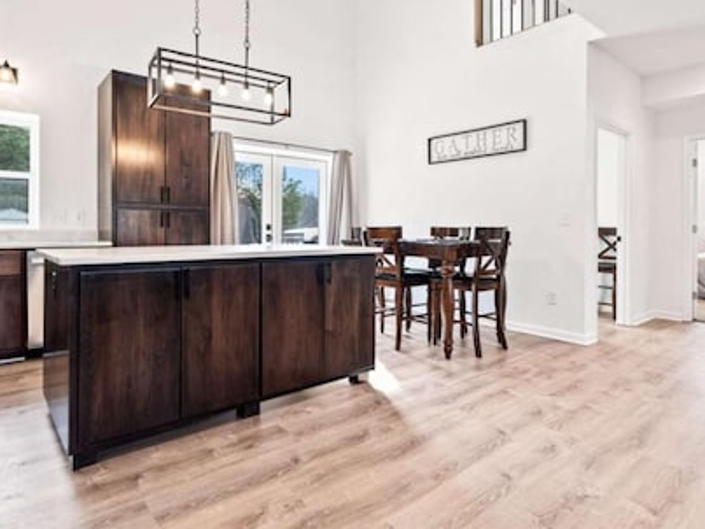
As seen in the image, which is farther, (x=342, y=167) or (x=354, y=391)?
(x=342, y=167)

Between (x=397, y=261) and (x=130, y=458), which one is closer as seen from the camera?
(x=130, y=458)

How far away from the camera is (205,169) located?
14.4 ft

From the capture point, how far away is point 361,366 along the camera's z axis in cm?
297

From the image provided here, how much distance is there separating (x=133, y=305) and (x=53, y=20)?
11.4 ft

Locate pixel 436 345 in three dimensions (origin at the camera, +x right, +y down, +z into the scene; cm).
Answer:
(70, 68, 398)

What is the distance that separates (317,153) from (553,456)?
15.3 feet

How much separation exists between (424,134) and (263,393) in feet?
13.0

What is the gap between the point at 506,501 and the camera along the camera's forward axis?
1786mm

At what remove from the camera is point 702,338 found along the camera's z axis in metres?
4.30

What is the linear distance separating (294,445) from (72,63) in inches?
157

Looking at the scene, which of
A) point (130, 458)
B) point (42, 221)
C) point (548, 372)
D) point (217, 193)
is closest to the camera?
point (130, 458)

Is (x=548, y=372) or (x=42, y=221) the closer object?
(x=548, y=372)

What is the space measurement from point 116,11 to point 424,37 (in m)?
3.42

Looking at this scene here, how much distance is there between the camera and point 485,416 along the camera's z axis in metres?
2.54

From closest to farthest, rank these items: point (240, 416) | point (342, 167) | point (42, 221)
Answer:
point (240, 416) < point (42, 221) < point (342, 167)

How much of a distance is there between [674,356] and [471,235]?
190 cm

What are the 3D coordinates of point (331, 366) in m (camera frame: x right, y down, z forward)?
(-0.14, 0.61, 2.81)

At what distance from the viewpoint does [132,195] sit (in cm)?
394

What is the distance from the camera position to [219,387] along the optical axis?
2.33m

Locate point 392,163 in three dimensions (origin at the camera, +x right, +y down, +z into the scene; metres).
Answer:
(0.50, -1.33, 5.81)

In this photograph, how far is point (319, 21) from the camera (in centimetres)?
583

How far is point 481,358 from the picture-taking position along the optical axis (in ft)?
11.9
